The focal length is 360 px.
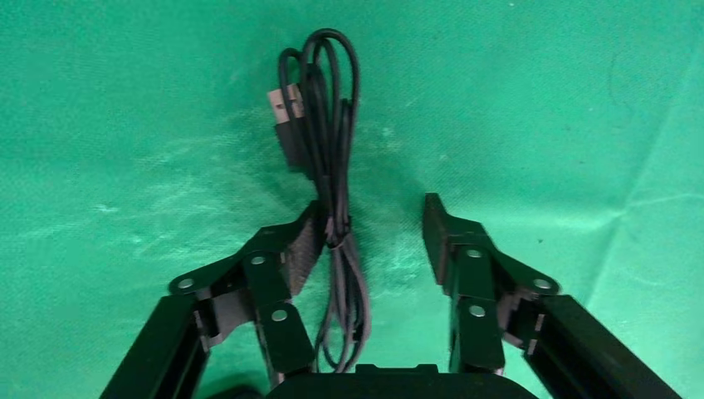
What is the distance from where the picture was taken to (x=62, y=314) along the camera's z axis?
154mm

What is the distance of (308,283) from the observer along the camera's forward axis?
173 millimetres

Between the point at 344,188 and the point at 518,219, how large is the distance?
9.6 centimetres

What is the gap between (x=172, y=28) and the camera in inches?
5.06

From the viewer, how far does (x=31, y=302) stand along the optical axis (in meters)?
0.149

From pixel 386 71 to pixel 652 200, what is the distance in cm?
17.1

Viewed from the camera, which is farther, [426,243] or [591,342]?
[426,243]

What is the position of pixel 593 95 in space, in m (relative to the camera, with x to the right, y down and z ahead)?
(0.115, -0.052, 0.172)

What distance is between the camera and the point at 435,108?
15.8 cm

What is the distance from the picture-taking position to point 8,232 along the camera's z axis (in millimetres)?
139

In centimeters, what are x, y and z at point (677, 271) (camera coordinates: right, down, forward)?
(20.2, 4.2, 22.4)

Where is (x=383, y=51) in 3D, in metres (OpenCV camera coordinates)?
(0.012, -0.061, 0.146)

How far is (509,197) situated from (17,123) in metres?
0.207

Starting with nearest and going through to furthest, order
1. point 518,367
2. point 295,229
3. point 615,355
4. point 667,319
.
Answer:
1. point 615,355
2. point 295,229
3. point 518,367
4. point 667,319

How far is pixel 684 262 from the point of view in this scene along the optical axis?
223 mm

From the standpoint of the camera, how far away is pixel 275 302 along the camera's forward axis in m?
0.097

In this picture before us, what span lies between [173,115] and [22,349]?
0.123m

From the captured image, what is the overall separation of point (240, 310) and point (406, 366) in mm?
123

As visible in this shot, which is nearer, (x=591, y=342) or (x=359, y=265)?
(x=591, y=342)

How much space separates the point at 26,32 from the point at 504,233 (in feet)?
0.697

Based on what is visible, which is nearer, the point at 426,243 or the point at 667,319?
the point at 426,243

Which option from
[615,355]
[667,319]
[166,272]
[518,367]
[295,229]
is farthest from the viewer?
[667,319]

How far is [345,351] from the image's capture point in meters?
0.183
